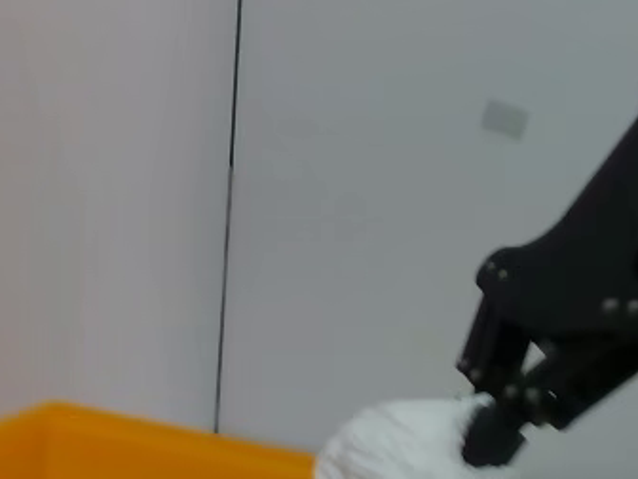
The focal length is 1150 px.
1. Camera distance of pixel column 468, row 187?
Roughly 79.1 cm.
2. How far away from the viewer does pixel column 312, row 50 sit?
Roughly 81.3 cm.
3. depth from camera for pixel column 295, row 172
Roughly 82.7 cm.
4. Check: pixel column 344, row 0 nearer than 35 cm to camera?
No.
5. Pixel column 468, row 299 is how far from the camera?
Roughly 79.9 cm.
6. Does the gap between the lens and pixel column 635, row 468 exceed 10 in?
Yes.
